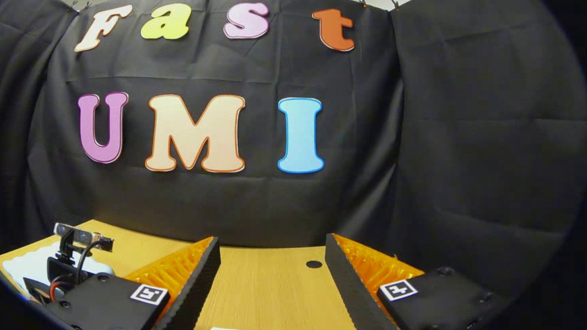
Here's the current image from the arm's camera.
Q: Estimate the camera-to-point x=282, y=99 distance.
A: 31.4 inches.
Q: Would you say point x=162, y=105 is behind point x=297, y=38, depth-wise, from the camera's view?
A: No.
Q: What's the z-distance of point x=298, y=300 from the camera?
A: 19.9 inches.
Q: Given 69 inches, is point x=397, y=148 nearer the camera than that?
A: Yes.
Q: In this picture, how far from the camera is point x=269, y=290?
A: 21.6 inches.
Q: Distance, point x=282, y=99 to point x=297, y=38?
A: 13.1 inches.
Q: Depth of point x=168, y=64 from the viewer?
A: 25.8 inches.
